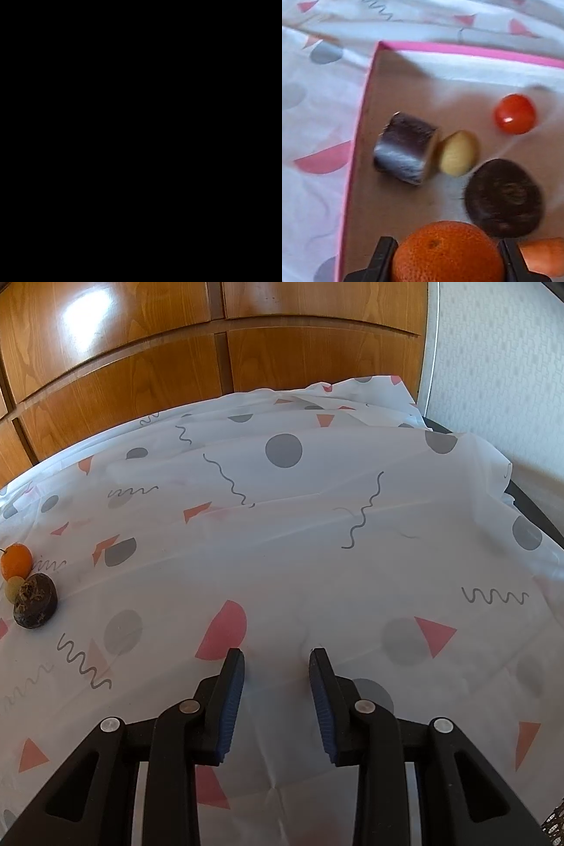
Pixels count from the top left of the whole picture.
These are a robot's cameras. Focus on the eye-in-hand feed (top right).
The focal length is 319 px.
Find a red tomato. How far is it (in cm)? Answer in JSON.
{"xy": [514, 114], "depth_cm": 20.3}
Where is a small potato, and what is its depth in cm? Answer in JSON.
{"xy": [458, 152], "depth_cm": 17.2}
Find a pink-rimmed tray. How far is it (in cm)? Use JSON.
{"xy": [359, 154], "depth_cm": 16.6}
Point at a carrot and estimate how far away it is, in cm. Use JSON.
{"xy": [547, 255], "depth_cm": 14.6}
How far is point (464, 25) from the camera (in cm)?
30.2
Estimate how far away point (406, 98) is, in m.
0.222
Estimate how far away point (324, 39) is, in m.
0.259
